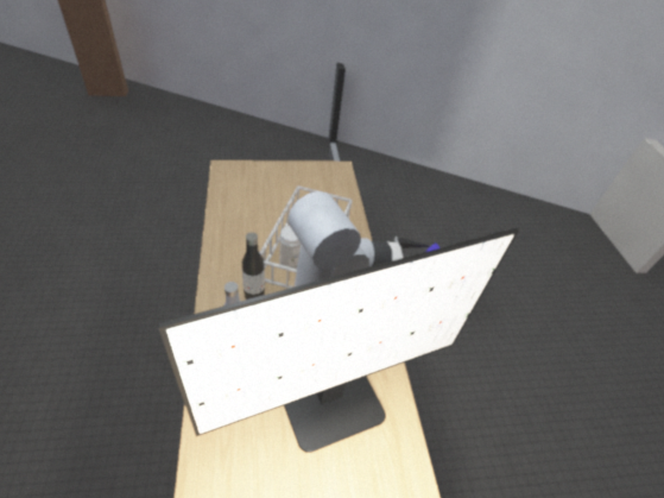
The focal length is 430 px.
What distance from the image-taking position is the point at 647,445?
73.79 inches

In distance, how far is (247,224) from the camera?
1.421m

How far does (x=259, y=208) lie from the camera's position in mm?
1481

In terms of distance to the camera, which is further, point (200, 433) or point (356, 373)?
point (356, 373)

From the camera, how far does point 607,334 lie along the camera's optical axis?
227.8 centimetres

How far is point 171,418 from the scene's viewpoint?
1.728m

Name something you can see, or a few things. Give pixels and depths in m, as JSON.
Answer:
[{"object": "jar", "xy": [289, 249], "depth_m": 1.226}, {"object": "monitor", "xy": [327, 341], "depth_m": 0.774}, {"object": "bottle", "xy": [253, 269], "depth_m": 1.101}]

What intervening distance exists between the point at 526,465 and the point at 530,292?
0.977m

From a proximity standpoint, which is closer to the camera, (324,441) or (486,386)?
(324,441)

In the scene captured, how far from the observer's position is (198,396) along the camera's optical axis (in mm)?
724

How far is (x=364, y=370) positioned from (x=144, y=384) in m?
1.290

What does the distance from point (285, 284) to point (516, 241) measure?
196.0 cm

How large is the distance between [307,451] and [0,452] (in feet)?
4.616

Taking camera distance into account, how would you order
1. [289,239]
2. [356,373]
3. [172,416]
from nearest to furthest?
[356,373]
[289,239]
[172,416]

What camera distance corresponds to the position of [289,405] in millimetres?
991

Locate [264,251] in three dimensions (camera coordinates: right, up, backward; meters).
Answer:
(-0.195, -0.007, -1.226)

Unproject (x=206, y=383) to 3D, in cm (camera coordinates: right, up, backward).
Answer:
(-21.0, -22.4, -70.4)

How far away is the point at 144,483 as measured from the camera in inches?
61.13
